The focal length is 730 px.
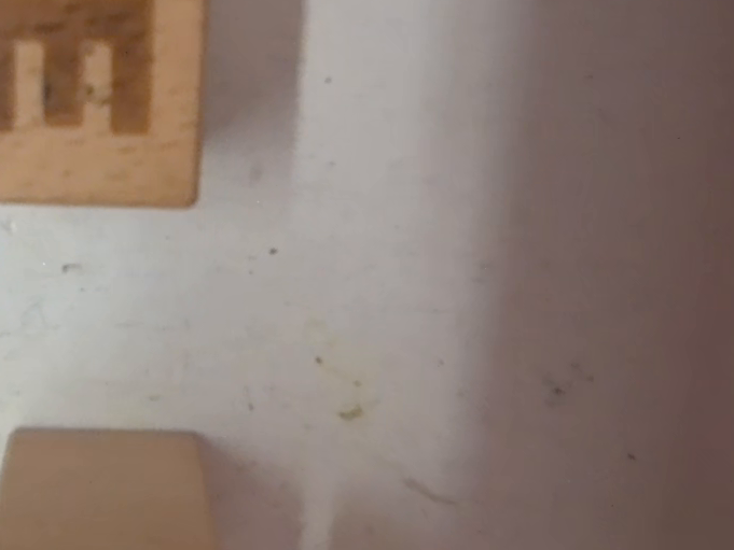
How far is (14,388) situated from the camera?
0.105 m

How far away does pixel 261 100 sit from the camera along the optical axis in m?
0.105

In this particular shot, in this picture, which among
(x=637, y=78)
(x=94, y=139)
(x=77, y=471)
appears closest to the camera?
(x=94, y=139)

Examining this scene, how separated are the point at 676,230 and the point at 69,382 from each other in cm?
9.5

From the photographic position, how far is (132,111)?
0.071m

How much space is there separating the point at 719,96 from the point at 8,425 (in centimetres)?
11.6

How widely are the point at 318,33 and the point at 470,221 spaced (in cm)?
3.6

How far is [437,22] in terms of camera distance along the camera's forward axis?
0.110 metres

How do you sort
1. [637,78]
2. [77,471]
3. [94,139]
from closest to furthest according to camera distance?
[94,139], [77,471], [637,78]

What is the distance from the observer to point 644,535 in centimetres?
14.8

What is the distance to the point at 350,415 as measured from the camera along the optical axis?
125mm

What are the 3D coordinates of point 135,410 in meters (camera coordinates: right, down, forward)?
(-0.036, 0.021, 0.113)

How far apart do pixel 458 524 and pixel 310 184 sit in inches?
2.39

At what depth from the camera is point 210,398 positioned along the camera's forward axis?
0.382 ft

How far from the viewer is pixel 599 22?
118 mm

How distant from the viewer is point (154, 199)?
0.074m

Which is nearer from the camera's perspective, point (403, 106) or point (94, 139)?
point (94, 139)

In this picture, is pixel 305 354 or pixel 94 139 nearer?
pixel 94 139

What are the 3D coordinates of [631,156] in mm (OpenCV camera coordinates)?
(36, -17, 126)

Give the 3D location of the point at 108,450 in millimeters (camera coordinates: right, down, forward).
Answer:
(-39, 25, 107)

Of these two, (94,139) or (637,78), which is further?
(637,78)
